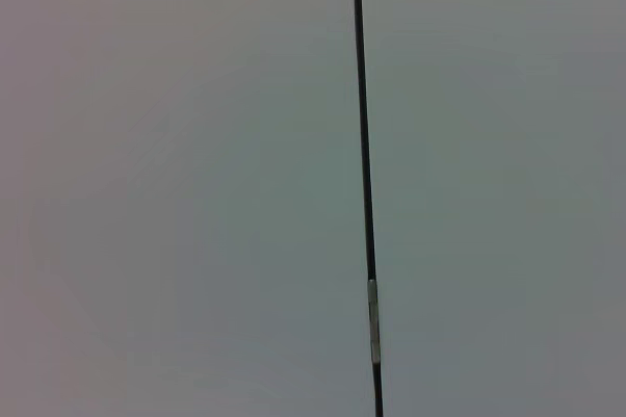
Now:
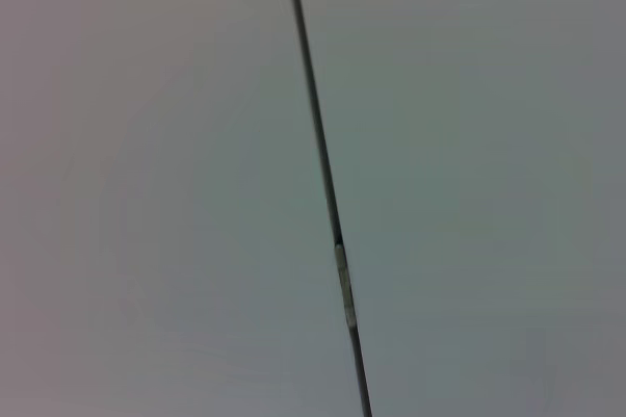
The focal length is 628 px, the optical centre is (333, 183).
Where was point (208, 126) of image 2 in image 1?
[265, 157]
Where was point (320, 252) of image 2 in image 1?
[353, 284]
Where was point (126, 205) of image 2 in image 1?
[174, 225]
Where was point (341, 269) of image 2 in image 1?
[371, 302]
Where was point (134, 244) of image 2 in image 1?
[174, 264]
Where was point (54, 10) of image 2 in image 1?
[142, 43]
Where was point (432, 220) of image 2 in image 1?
[460, 262]
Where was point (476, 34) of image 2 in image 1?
[511, 101]
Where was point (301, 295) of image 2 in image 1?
[329, 326]
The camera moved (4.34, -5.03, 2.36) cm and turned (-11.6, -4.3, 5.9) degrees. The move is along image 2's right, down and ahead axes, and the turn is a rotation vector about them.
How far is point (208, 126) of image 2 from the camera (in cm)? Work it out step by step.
Same point in image 1: (265, 157)
Lens distortion: small
Without the rotation = (265, 157) rotated by (11.6, 4.3, -5.9) degrees = (302, 32)
Shift in x = 302 − 208 = 94 px
Pixels from centre = 302 − 333 = -31 px
Depth = (focal length × move right − pixels from centre × move ahead) / shift = (628 × 4.34 − (-31) × 2.36) / 94 = (2725.52 − (-73.16)) / 94 = 2798.68 / 94 = 29.8 cm
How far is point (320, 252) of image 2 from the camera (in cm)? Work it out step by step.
Same point in image 1: (353, 284)
Lens distortion: small
Without the rotation = (353, 284) rotated by (11.6, 4.3, -5.9) degrees = (404, 151)
Shift in y = 151 − 252 = -101 px
Pixels from centre = 151 − 183 = -32 px
Depth = (focal length × move down − pixels from centre × move ahead) / shift = (628 × (-5.03) − (-32) × 2.36) / (-101) = (-3158.84 − (-75.52)) / (-101) = -3083.32 / (-101) = 30.5 cm
